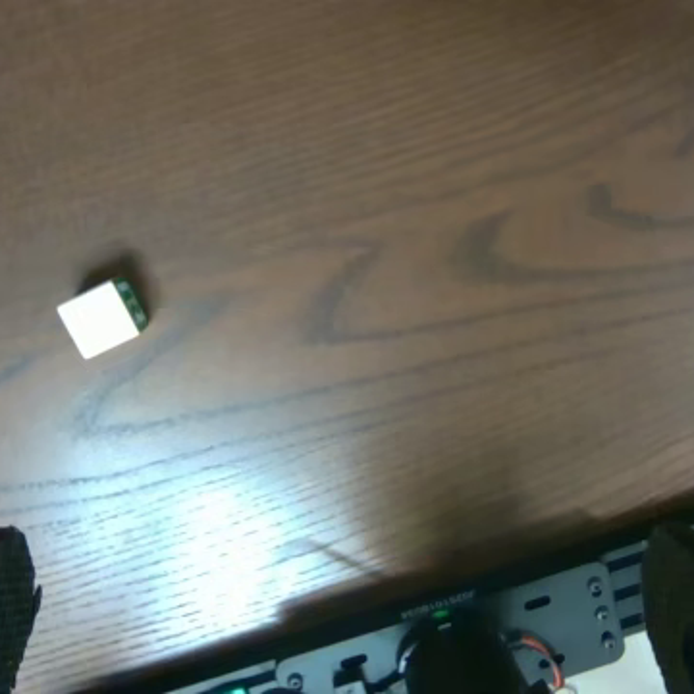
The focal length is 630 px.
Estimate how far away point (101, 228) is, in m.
0.33
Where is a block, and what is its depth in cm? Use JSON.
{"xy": [105, 319], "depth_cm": 30.8}
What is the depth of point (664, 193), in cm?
34.9
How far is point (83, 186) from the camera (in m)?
0.32
